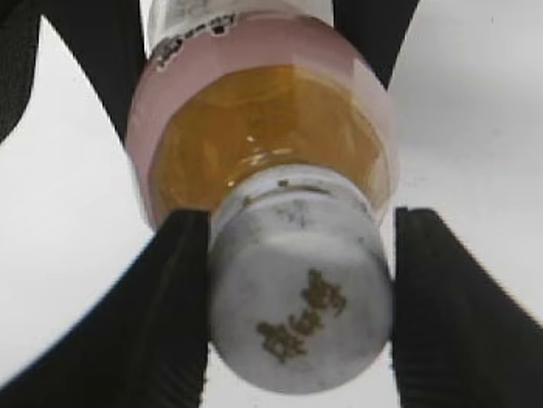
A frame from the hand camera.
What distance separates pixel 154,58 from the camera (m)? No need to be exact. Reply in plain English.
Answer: Pixel 154,58 sits about 0.17 m away.
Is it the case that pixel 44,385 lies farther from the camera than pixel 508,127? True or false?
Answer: false
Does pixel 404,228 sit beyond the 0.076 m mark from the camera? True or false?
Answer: true
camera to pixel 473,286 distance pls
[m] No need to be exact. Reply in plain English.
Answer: 0.09 m from the camera.
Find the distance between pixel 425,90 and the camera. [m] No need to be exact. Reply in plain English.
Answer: 0.34 m from the camera.
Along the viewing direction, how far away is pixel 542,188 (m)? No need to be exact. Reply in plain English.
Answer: Roughly 0.36 m from the viewpoint.
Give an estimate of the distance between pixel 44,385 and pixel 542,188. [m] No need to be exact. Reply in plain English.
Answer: I'd say 0.32 m.
